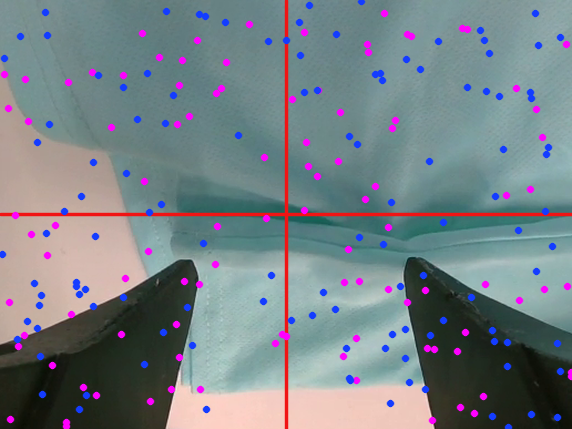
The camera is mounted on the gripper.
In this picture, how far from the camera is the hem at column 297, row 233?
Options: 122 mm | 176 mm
176 mm
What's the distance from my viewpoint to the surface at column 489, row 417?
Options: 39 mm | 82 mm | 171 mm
82 mm
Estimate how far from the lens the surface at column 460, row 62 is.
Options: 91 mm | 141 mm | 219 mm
141 mm
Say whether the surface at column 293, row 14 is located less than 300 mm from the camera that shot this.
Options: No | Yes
Yes
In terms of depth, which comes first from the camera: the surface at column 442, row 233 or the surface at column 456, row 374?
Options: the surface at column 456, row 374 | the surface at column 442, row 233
the surface at column 456, row 374
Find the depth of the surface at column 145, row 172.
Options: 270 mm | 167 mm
167 mm
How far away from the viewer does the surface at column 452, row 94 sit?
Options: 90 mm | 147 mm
147 mm
